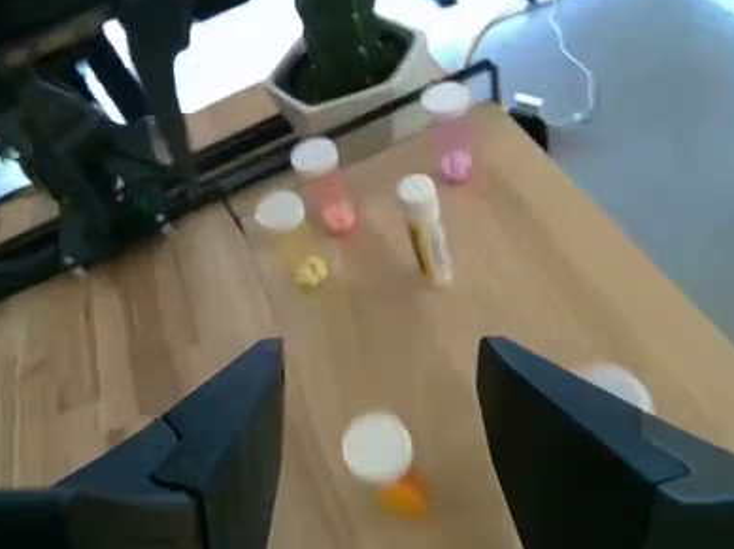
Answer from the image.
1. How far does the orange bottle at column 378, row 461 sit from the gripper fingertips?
Roughly 5.3 in.
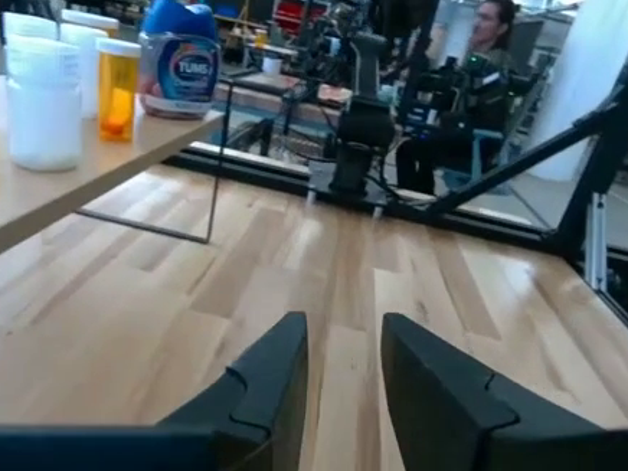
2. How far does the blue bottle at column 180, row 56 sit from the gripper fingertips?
Roughly 13.5 in.
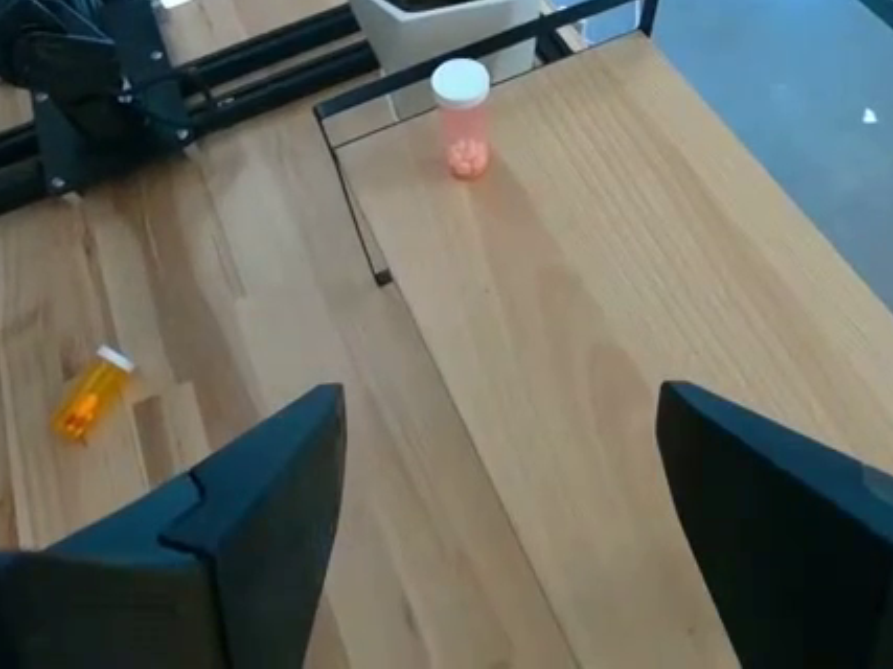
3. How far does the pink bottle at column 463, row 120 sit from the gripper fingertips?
Roughly 9.3 in.
